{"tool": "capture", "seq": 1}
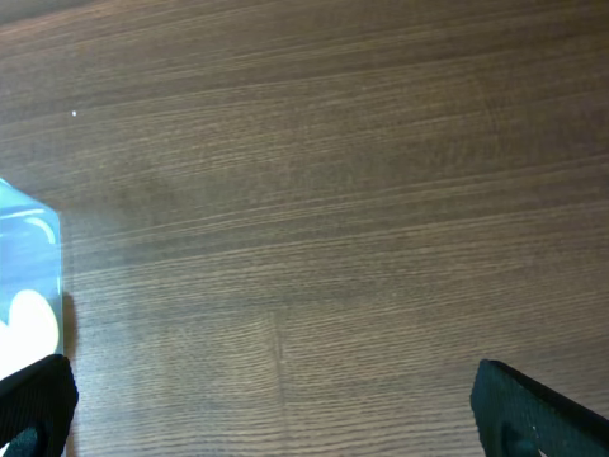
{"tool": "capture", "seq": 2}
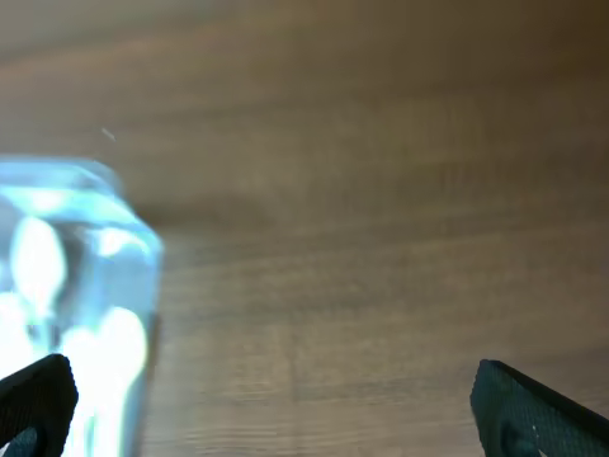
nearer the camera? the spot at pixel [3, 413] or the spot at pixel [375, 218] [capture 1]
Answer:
the spot at pixel [3, 413]
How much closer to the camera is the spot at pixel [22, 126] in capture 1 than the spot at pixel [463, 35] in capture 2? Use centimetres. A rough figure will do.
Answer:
6 cm
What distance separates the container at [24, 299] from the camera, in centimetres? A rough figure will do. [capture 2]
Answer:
30 cm
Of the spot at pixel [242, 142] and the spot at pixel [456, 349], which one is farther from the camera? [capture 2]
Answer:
the spot at pixel [242, 142]
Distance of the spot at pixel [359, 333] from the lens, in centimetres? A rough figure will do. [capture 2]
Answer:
29 cm
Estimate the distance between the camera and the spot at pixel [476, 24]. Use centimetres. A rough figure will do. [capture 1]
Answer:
31 cm
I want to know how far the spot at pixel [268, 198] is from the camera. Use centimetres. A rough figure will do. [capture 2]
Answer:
32 cm
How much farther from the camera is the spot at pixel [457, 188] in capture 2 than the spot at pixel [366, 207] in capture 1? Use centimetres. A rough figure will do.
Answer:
5 cm
